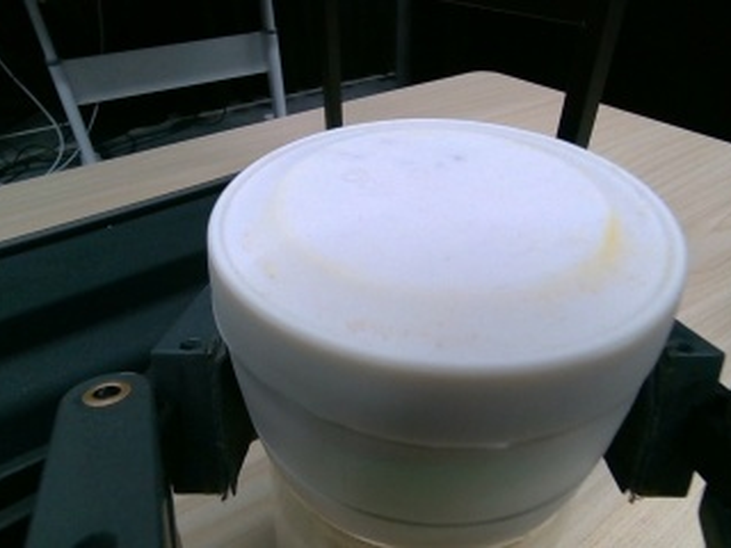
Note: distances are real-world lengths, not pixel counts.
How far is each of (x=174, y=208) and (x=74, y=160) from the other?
1785 mm

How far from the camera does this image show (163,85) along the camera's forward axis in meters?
1.73

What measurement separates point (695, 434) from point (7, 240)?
12.56 inches

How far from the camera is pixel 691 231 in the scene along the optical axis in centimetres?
28.2

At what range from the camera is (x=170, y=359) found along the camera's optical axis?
0.232 feet

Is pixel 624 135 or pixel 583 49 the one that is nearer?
pixel 583 49

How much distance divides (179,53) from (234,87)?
0.39 metres

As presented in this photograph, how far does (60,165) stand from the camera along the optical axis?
1.79m

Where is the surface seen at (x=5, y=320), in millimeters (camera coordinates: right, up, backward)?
(-165, -22, -227)

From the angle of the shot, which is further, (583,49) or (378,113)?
(378,113)

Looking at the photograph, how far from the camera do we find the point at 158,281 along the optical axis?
0.25 metres

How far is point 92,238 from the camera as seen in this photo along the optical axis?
281 mm

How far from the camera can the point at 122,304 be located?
235 millimetres

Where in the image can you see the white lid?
[442, 250]

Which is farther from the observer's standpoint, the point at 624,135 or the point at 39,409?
the point at 624,135

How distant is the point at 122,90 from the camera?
5.481ft

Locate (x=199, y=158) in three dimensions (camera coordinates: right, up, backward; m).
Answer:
(-0.131, 0.091, -0.393)

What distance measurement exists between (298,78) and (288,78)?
0.04 metres
